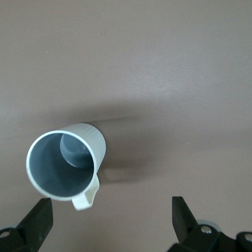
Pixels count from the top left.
Do you need to move left to be aligned with the mug near (65, 163)? Answer yes or no.
Yes.

Along the tool's pointing axis, how far past the tip is the mug near (65, 163)?
~16.5 cm.

